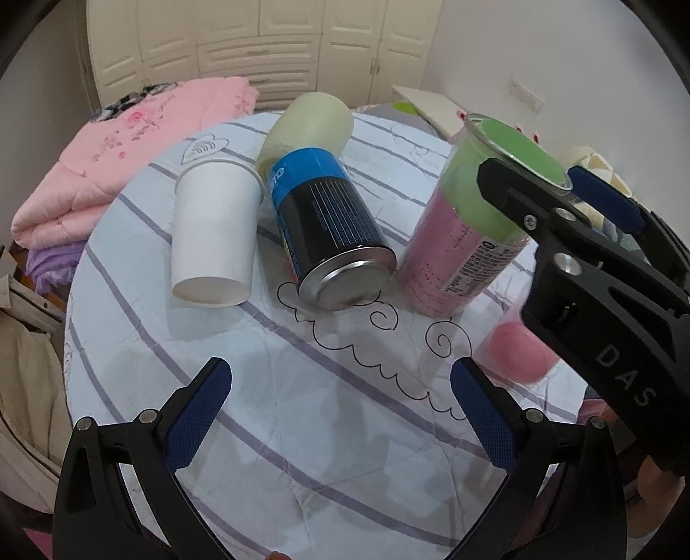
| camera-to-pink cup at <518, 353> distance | 145 mm. |
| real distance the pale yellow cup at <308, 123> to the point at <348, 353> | 196 mm. |
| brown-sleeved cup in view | NO. |
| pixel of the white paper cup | <214, 233> |
